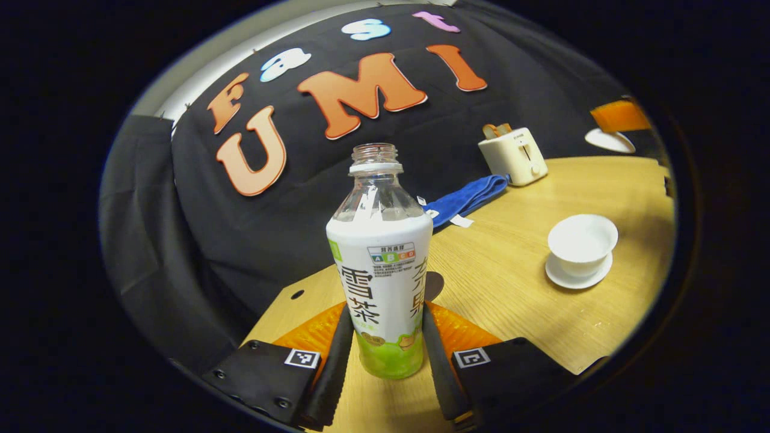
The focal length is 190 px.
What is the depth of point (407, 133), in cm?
53.7
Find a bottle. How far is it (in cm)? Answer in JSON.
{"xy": [381, 226], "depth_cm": 8.6}
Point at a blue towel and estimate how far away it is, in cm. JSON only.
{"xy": [447, 206], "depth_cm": 54.3}
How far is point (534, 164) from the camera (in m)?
0.407
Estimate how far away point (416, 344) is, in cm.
11.5
